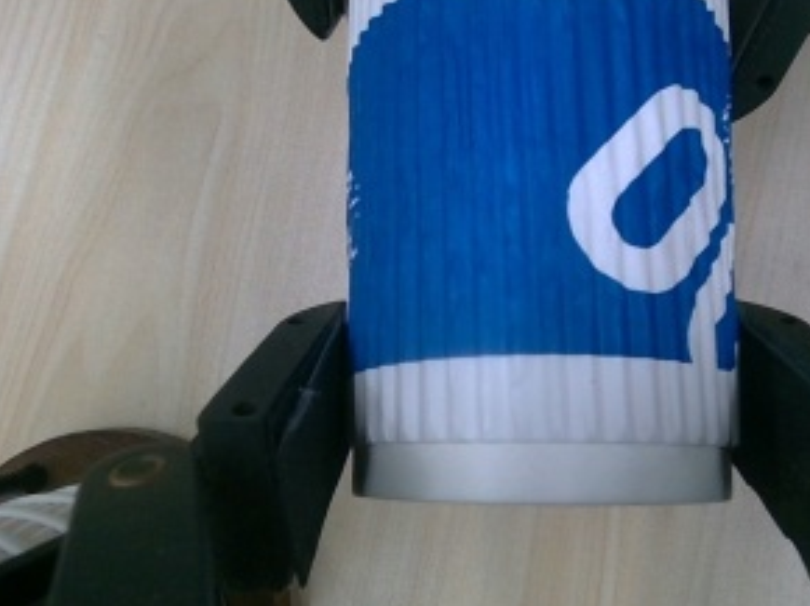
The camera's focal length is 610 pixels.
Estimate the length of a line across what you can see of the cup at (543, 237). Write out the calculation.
Physical span ≈ 4.9 cm
Edge pixels: (350, 237), (733, 237)
Apparent span = 733 - 350 = 383 px
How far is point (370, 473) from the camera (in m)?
0.08
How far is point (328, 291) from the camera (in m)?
0.19
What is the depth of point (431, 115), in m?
0.07
